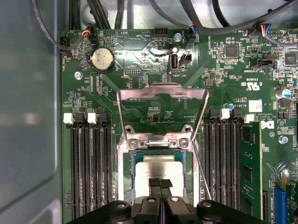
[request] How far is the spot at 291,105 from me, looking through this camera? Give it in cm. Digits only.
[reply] 17.6
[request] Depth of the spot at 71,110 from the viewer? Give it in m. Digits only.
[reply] 0.173
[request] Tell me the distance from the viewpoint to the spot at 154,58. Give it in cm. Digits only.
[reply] 17.5
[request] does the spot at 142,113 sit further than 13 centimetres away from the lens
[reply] yes
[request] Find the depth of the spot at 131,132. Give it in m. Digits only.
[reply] 0.172
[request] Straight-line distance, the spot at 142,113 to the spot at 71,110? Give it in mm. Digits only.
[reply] 67
